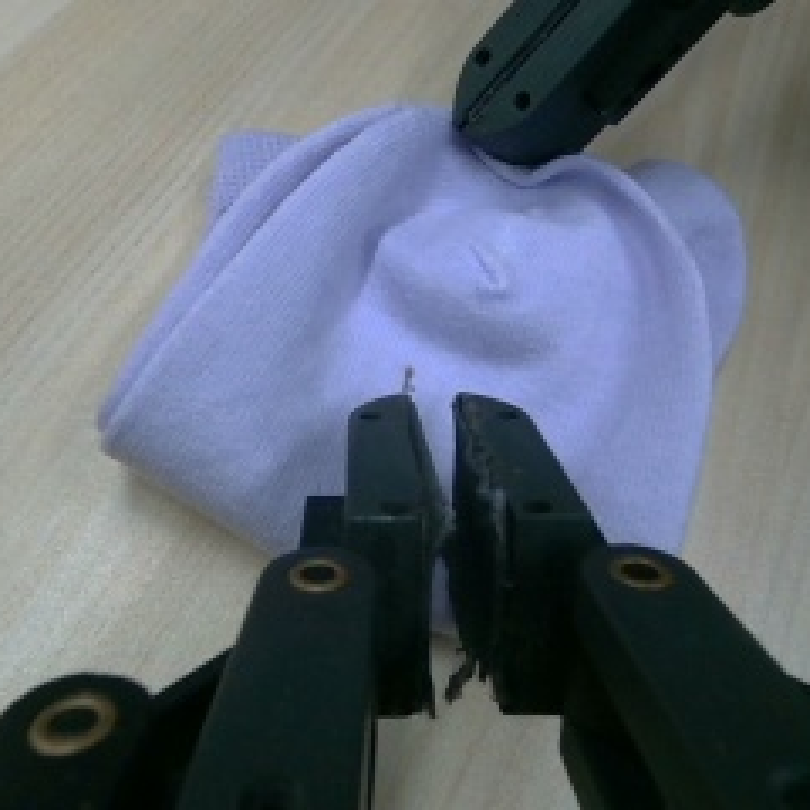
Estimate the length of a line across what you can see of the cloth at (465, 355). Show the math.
Physical span ≈ 7.8 cm
Opposite edges: (178, 288), (707, 413)
Span in pixels = √((707 − 178)² + (413 − 288)²) = 544 px
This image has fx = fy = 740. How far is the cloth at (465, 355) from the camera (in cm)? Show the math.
Depth = focal length × physical span / span in pixels = 740 × 7.8 / 544 = 10.6 cm
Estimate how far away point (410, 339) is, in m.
0.11
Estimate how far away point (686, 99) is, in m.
0.18
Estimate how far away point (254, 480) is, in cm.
9.4
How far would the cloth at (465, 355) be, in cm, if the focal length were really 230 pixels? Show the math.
Depth = focal length × physical span / span in pixels = 230 × 7.8 / 544 = 3.3 cm
